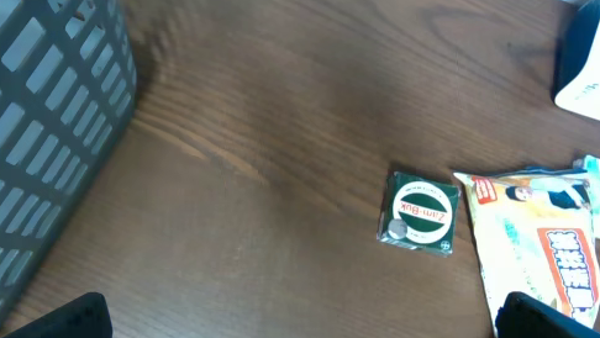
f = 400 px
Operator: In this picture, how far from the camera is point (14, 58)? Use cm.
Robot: 18.3
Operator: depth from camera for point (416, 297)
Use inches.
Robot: 14.2
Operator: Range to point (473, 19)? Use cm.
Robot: 46.2
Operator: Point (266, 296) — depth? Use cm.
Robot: 34.6
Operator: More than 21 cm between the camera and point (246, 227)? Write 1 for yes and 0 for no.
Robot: 1
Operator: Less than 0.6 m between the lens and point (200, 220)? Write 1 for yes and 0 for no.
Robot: 1
